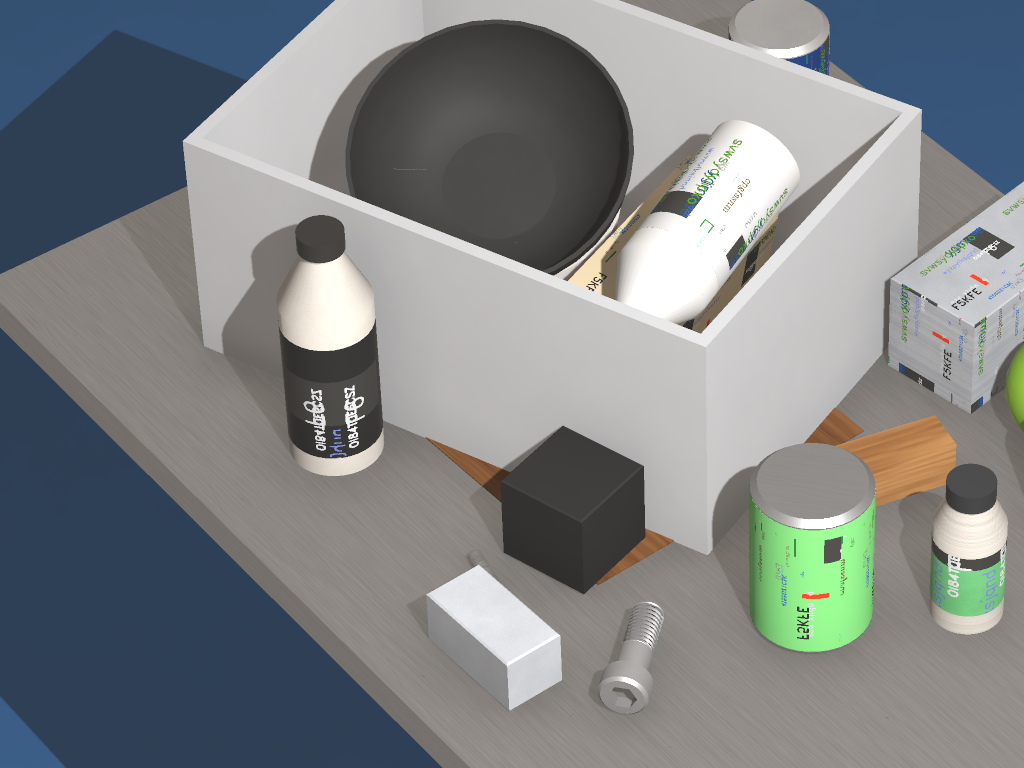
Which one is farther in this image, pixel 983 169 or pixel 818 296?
pixel 983 169

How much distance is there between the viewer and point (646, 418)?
280.9cm

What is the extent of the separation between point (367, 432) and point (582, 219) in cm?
19.7

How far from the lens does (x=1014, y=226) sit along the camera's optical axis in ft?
9.711

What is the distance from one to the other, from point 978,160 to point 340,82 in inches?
47.60

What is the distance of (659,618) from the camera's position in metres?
2.787

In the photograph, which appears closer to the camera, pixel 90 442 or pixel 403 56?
pixel 403 56

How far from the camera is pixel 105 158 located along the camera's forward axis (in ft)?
13.657

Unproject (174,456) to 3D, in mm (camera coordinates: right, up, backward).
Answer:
(-213, -46, -2936)

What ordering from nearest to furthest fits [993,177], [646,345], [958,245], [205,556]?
[646,345] → [958,245] → [205,556] → [993,177]

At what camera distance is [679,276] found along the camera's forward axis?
2849 mm

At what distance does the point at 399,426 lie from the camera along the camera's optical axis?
2.949 m

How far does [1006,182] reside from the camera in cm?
409.5

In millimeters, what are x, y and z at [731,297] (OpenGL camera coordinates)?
(141, 55, -2986)

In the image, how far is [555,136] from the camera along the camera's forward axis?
2.986 meters

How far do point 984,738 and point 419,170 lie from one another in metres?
0.545

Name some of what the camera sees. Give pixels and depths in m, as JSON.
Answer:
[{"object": "cube", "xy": [573, 509], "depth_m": 2.796}]

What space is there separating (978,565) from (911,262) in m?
0.286
